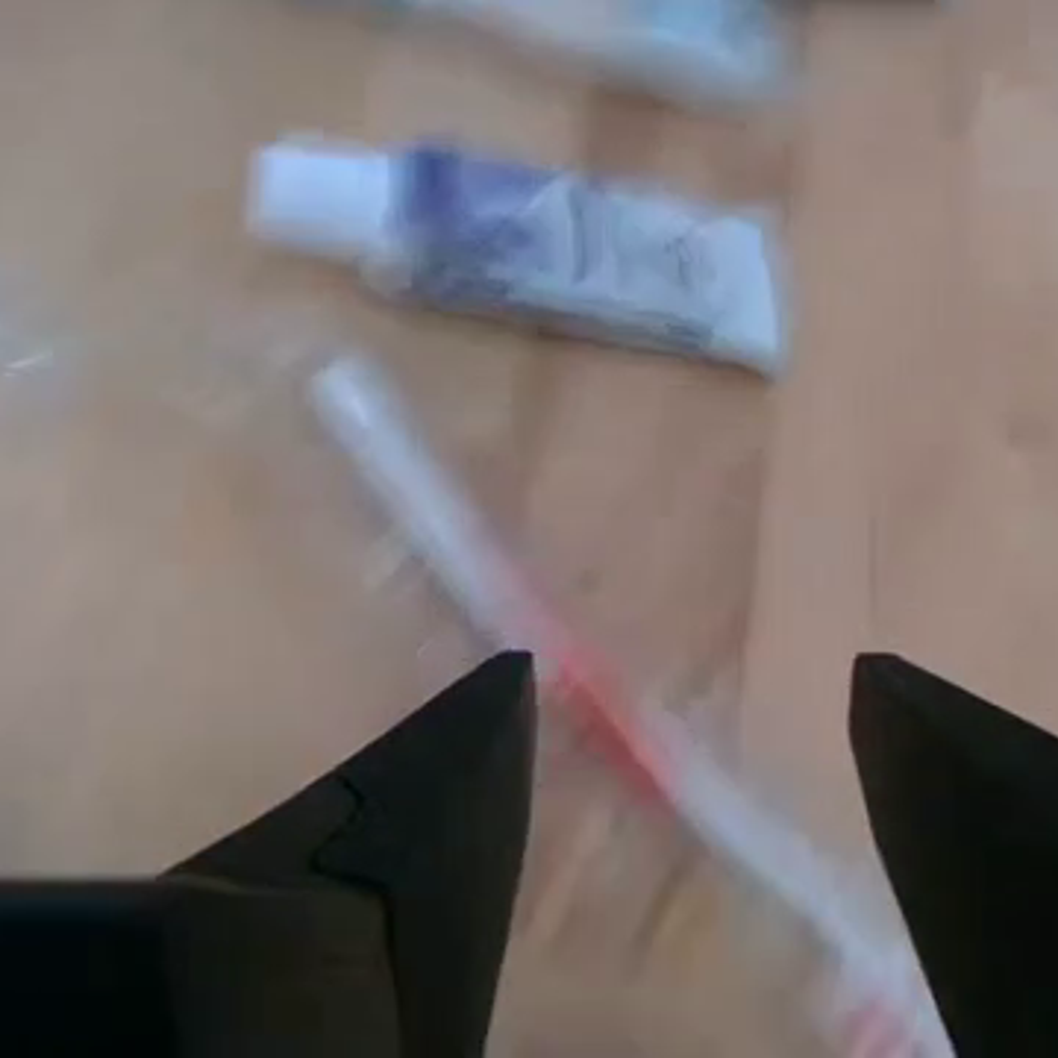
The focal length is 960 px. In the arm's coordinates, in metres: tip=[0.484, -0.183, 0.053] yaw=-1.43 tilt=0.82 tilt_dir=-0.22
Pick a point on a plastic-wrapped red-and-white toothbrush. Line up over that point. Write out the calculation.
Plastic-wrapped red-and-white toothbrush: at (636, 747)
Where the gripper would land: (565, 773)
Offset right in the image ~ 0.012 m
Offset up in the image ~ 0.005 m
Image right, in the arm's axes = (cos(yaw), sin(yaw)) = (cos(-1.43), sin(-1.43)) = (0.140, -0.990)
Image up, in the arm's axes = (-sin(yaw), cos(yaw)) = (0.990, 0.140)
Move = offset right * image right + offset up * image up = 0.012 * (0.140, -0.990) + 0.005 * (0.990, 0.140) = (0.007, -0.011) m
New position = tip + move = (0.484, -0.183) + (0.007, -0.011) = (0.491, -0.194) m
Length of the move = sqrt(0.007**2 + (-0.011)**2) = 0.013 m
Already lined up (within 0.02 m)? 0.013 < 0.02, so yes
